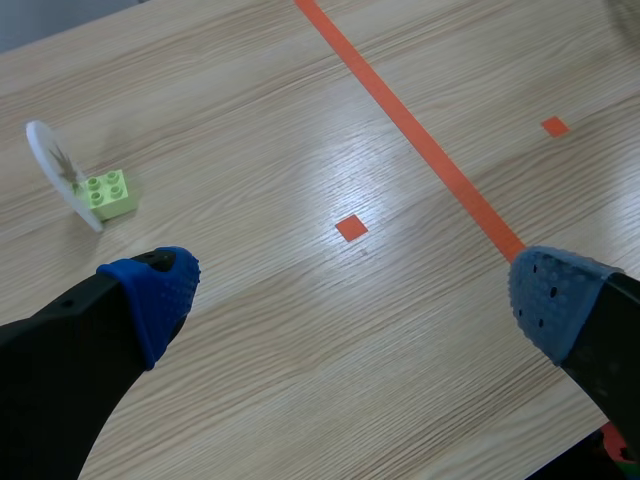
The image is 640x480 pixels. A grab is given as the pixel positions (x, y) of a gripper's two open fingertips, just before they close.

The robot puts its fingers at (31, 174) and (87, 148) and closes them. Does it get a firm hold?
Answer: Yes

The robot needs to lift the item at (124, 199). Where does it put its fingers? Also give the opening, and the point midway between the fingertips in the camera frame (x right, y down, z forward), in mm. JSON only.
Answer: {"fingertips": [[38, 174], [80, 157]], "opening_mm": 33, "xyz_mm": [-201, -62, 296]}

